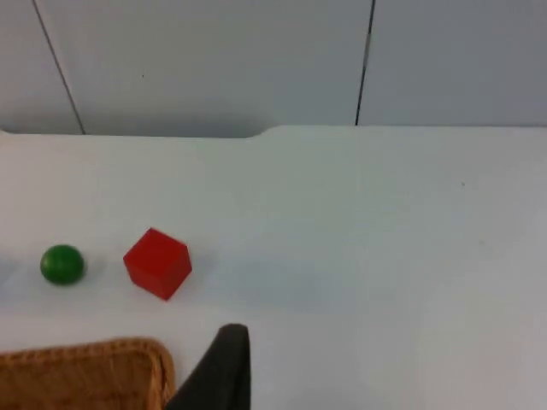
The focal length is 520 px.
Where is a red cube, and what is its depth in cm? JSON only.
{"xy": [158, 265], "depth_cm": 52.9}
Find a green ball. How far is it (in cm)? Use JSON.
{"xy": [61, 264], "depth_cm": 54.7}
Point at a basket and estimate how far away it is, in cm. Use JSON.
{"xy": [120, 373], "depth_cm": 46.5}
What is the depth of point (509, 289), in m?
0.56
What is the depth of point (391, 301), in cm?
55.1
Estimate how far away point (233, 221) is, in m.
0.62
